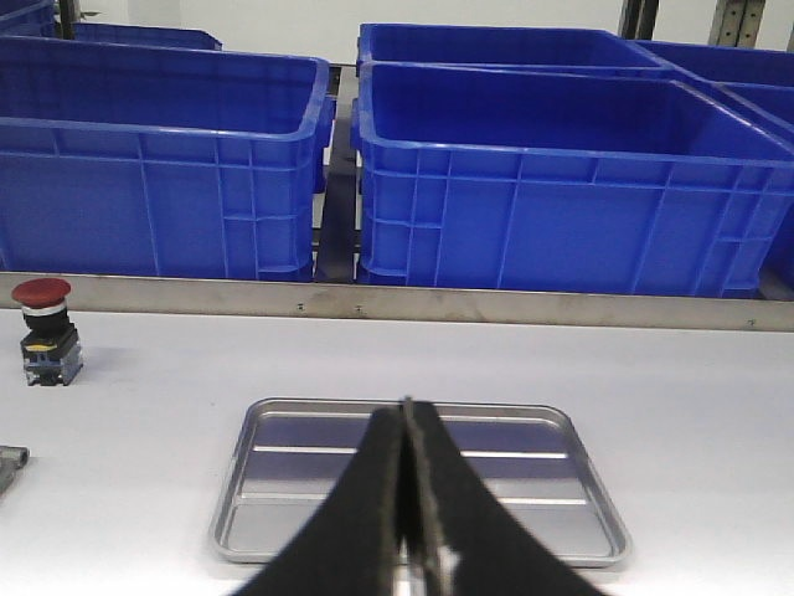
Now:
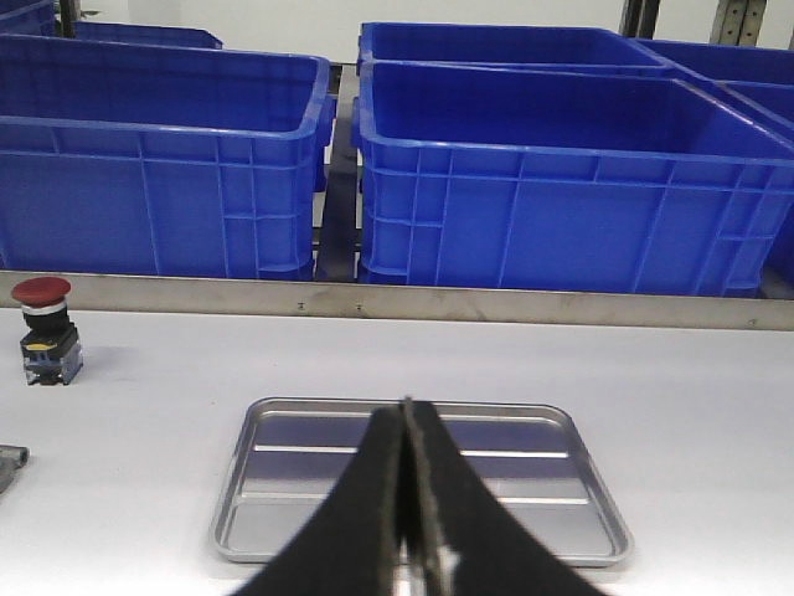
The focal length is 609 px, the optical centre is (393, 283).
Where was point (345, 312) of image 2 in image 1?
[344, 313]
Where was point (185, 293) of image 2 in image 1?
[185, 294]
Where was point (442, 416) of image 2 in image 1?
[442, 417]
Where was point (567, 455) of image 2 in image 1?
[566, 455]
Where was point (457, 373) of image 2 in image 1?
[456, 373]
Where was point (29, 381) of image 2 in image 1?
[29, 382]
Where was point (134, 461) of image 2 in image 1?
[134, 462]
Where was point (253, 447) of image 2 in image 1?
[253, 448]
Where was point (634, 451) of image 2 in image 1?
[633, 451]
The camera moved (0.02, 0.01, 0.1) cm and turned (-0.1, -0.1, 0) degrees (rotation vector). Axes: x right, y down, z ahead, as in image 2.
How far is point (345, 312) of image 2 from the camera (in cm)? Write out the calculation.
Same point in image 1: (344, 313)
Lens distortion: small
Without the rotation = (344, 313) rotated by (0.1, 0.1, 0) degrees = (345, 312)
Shift in x = 345 - 345 = 0 px, too small to triangulate
Depth ≈ 60.6 cm
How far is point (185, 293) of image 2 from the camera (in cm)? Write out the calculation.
Same point in image 1: (185, 294)
Lens distortion: small
Without the rotation = (185, 294) rotated by (0.1, 0.1, 0) degrees = (186, 293)
Shift in x = 186 - 185 = 1 px, too small to triangulate
Depth ≈ 58.8 cm
